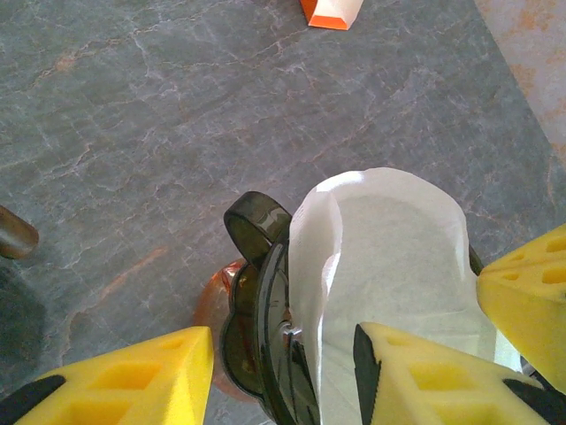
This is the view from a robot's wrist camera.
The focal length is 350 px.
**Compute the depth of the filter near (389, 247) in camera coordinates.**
146 mm.

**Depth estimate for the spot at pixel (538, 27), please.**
509 mm.

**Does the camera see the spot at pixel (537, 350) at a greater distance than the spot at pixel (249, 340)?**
No.

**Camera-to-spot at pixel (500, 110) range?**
464 mm.

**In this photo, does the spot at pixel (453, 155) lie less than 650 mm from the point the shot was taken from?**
Yes.

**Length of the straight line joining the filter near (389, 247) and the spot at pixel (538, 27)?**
572 mm.

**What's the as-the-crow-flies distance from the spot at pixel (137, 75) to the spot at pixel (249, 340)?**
239 mm.

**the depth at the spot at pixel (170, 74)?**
303 mm.

